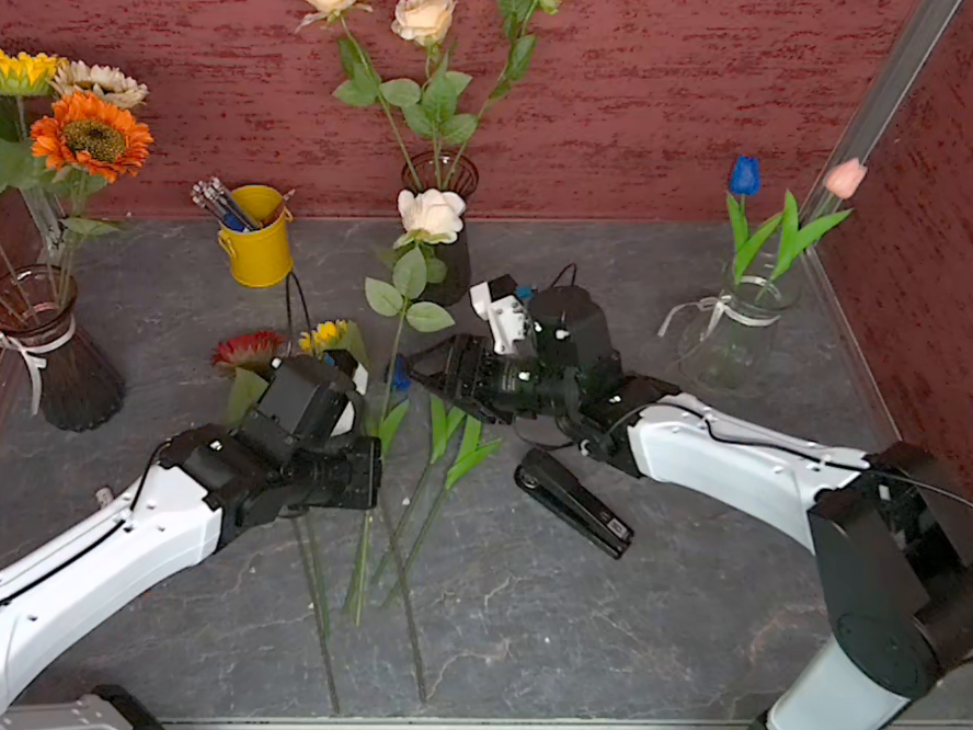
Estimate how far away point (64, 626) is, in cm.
46.9
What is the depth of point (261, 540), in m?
0.917
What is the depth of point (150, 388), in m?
1.045
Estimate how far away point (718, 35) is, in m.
1.020
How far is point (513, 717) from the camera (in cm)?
80.5
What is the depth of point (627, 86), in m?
1.080
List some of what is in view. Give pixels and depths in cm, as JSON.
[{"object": "pink tulip", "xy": [799, 232], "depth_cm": 92.0}, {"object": "blue tulip in vase", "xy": [744, 171], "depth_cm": 88.2}, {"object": "cream gerbera flower", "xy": [76, 76], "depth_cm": 79.8}, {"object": "black stapler", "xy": [539, 474], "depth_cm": 91.9}, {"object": "clear glass vase with ribbon", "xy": [736, 324], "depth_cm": 96.4}, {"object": "pens in cup", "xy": [210, 193], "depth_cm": 102.4}]
